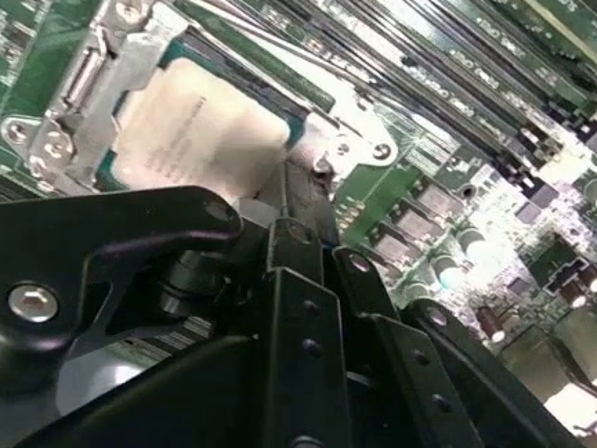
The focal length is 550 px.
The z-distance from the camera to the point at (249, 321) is 10cm.
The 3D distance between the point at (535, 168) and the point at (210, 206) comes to 10cm.
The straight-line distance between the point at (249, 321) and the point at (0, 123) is 11cm.
